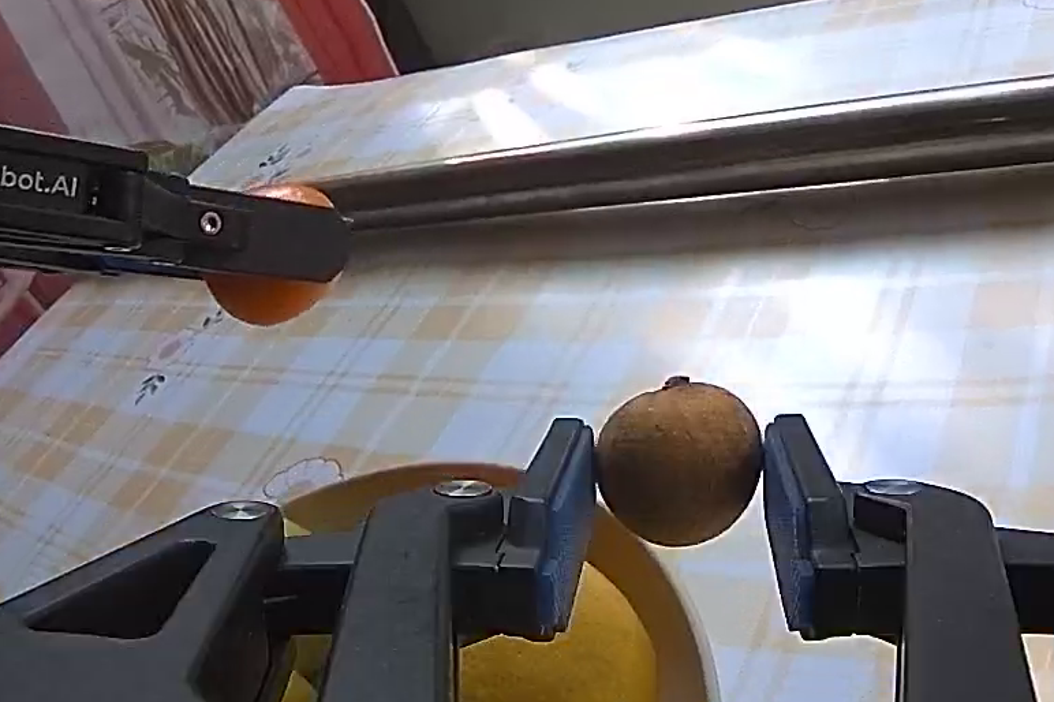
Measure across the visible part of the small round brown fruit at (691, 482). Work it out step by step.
True span ≈ 2.1 cm
Edge pixels: (646, 392), (718, 536)
Apparent span = √((718 − 646)² + (536 − 392)²) = 161 px
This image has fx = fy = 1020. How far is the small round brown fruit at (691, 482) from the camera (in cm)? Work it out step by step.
Distance = focal length × true span / apparent span = 1020 × 2.1 / 161 = 13.3 cm
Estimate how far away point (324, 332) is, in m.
0.453
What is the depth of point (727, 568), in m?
0.260
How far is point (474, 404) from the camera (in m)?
0.367
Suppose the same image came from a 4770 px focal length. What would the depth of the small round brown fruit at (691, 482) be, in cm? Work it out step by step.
Distance = focal length × true span / apparent span = 4770 × 2.1 / 161 = 62.2 cm
